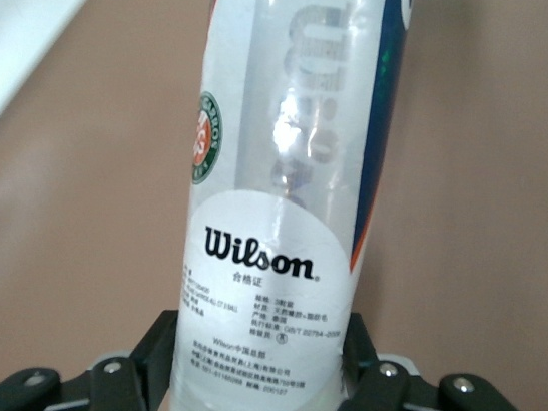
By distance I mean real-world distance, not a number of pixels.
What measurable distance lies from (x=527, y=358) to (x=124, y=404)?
27.6 centimetres

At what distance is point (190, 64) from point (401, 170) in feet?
0.81

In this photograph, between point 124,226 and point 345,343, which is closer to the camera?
point 345,343

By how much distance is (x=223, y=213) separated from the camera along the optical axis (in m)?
0.12

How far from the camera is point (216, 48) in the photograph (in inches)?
4.70

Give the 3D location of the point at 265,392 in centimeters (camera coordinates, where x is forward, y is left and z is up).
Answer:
(12.3, 0.2, -5.9)

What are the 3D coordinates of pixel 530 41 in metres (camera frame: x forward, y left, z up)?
(0.385, -0.264, 0.169)

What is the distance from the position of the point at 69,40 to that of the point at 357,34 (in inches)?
17.90

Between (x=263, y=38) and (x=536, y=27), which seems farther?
(x=536, y=27)

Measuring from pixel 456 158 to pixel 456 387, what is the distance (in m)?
0.27

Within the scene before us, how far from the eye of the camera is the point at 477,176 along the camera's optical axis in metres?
0.32

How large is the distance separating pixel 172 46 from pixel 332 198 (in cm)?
38.1

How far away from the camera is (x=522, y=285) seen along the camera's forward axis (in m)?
0.28

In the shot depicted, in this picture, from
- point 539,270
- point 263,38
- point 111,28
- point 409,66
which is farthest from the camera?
point 111,28

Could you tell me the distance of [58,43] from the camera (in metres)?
0.45

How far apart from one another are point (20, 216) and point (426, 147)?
371mm

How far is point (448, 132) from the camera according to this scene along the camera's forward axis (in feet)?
1.14

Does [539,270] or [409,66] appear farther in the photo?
[409,66]

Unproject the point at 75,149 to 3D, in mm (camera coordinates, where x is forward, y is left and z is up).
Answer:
(382, 193, 54)

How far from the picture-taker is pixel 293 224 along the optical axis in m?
0.12

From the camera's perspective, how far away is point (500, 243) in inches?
11.72

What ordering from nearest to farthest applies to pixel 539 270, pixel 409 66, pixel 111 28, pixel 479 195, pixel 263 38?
pixel 263 38
pixel 539 270
pixel 479 195
pixel 409 66
pixel 111 28

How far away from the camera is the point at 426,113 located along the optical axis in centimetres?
35.8
